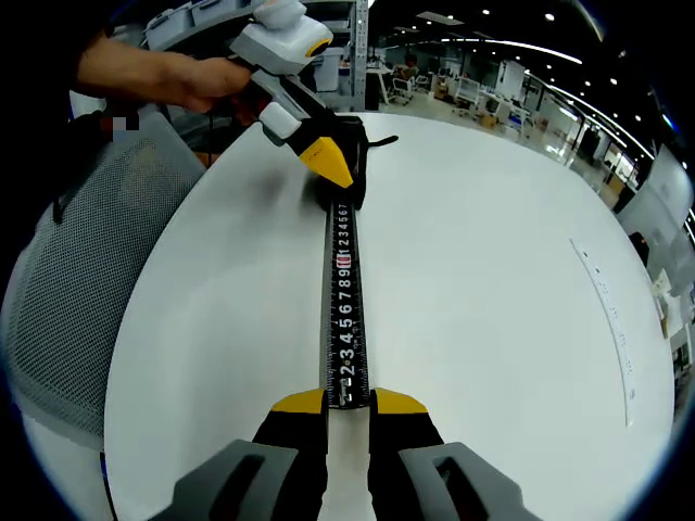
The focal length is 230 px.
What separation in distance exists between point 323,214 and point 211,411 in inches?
7.89

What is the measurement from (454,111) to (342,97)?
3.833 meters

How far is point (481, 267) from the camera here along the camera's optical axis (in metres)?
0.190

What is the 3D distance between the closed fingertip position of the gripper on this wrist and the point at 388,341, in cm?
3.8

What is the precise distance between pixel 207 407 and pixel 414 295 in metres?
0.173

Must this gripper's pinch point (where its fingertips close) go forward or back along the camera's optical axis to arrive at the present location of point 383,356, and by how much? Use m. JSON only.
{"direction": "forward", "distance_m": 0.019}

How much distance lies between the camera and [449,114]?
297.0 cm

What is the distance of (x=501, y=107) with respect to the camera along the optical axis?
2677mm

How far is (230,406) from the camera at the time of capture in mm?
119

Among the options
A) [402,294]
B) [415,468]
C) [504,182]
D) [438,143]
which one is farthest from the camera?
[438,143]

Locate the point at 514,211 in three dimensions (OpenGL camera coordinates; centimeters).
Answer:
(22.7, 9.3, -25.1)

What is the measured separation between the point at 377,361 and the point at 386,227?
0.126 m

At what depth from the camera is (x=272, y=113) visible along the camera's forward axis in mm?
148

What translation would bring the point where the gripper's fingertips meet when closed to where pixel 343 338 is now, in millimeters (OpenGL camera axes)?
(-8, 27, -2)

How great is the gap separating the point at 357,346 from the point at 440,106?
483.0 cm

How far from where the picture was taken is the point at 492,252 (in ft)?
0.664

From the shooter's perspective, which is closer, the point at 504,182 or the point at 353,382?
the point at 353,382

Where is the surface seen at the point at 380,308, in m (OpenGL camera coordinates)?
(0.022, -0.022, -0.165)

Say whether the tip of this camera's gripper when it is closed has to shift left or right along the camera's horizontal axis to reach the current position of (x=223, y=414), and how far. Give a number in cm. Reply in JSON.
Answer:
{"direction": "left", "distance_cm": 8.8}

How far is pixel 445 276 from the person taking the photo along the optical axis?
183 mm

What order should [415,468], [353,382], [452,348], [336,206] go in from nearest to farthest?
1. [415,468]
2. [353,382]
3. [452,348]
4. [336,206]

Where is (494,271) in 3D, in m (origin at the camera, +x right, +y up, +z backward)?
(0.137, 0.006, -0.188)

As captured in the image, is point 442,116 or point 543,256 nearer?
point 543,256

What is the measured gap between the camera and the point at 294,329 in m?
0.154

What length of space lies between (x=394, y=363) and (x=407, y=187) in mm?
206

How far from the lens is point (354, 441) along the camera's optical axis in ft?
0.368

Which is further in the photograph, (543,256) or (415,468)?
(543,256)
